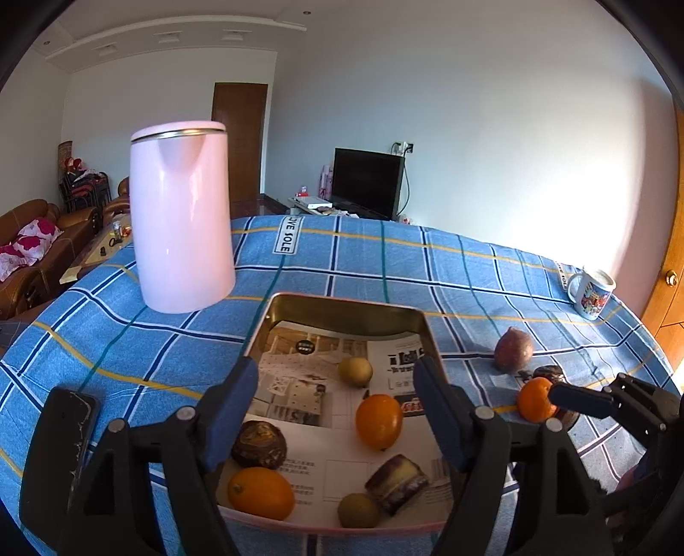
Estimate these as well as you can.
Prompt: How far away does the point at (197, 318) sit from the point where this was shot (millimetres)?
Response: Roughly 266 mm.

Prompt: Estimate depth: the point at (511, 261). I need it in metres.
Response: Roughly 0.438 m.

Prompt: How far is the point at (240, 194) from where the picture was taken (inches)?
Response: Roughly 154.9 in.

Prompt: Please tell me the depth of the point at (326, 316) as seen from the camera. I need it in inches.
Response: Roughly 10.3 in.

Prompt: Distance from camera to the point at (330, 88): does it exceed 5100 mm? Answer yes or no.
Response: No.

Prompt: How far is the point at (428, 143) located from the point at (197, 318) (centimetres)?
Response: Roughly 169.3 cm.

